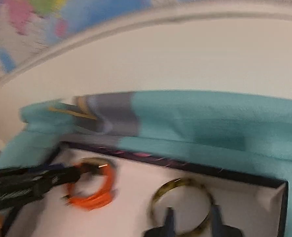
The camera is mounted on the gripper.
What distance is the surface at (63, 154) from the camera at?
Close to 11.4 inches.

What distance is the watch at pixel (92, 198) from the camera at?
Close to 7.7 inches.

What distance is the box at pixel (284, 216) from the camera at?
Close to 4.0 inches.

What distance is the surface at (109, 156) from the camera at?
Close to 9.2 inches.

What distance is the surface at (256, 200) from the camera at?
Close to 5.7 inches.

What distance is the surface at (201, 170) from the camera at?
Close to 6.7 inches.

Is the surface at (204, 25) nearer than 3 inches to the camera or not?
nope

